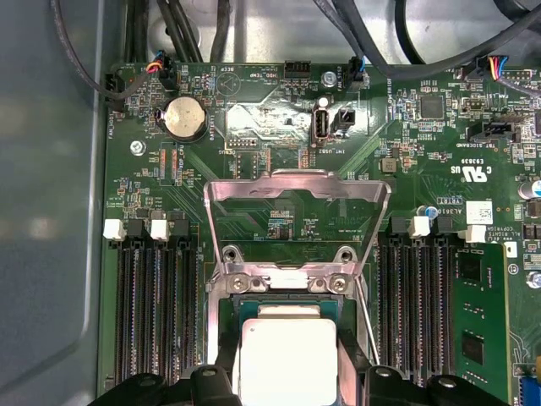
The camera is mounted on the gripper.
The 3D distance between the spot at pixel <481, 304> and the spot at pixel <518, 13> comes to 138 mm.
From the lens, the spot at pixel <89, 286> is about 154 mm away.
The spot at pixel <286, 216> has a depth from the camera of 163 mm.
